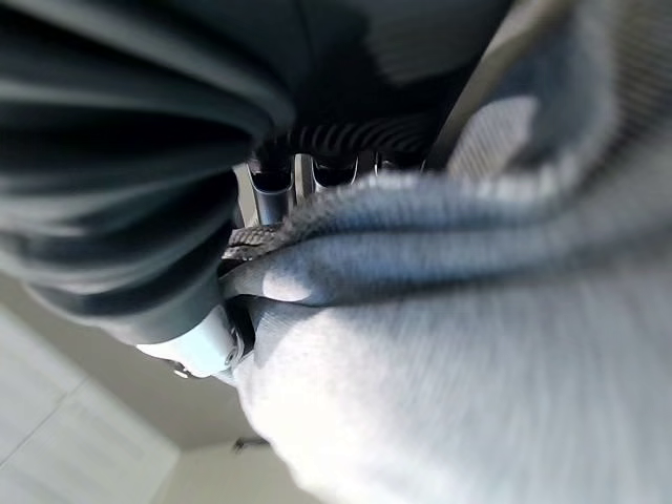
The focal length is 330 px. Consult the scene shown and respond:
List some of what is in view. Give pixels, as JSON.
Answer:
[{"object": "grey garment", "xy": [441, 348]}]

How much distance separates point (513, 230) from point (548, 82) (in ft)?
0.100

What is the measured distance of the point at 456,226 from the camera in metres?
0.070

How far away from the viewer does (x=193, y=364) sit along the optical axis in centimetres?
9.8

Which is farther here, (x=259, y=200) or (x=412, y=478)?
(x=259, y=200)

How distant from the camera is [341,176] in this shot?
109 millimetres

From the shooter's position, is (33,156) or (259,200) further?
(259,200)

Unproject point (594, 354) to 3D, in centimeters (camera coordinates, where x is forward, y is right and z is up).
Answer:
(5.5, 4.5, -1.4)

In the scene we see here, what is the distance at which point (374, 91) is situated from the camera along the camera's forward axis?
7.1cm

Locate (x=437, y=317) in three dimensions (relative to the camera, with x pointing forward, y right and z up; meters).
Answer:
(0.071, 0.025, -0.010)

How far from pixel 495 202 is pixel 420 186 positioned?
0.015m

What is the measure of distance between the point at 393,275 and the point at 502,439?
0.123ft

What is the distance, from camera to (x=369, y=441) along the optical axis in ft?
0.263

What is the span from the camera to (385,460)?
3.06 inches

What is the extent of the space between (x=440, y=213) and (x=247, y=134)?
4.3 cm

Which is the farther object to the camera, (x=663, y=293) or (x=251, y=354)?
(x=251, y=354)

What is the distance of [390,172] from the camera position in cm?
9.3

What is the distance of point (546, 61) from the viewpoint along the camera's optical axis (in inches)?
2.53
